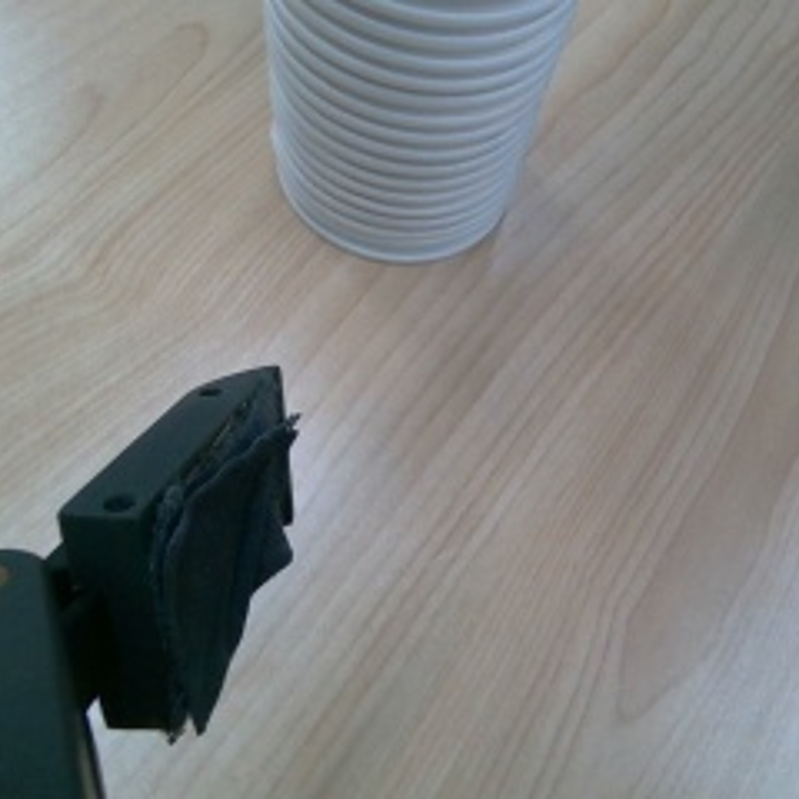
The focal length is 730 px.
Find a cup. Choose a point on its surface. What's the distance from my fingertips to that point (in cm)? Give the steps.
Where the fingertips would meet: at (551, 447), depth ~ 11.4 cm
Cup: at (407, 78), depth ~ 15.3 cm
Forward = object depth - fingertip depth = 15.3 - 11.4 = 3.9 cm
Right of the fingertips ~ -2.7 cm
Down from the fingertips ~ -7.6 cm
Straight-line distance = sqrt(forward**2 + right**2 + down**2) = sqrt(3.9**2 + (-2.7)**2 + (-7.6)**2) = 9.0 cm
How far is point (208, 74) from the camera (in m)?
0.227
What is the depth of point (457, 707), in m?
0.165
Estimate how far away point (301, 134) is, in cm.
18.1
